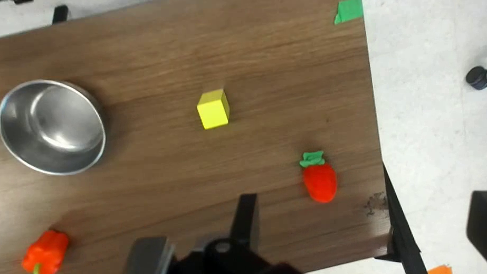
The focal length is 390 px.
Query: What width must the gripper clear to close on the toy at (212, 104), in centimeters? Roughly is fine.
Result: about 4 cm
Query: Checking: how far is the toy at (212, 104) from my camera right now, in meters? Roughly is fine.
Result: about 0.46 m
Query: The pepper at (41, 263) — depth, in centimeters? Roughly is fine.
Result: about 52 cm
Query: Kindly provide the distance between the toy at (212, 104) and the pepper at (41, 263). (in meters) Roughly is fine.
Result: about 0.32 m
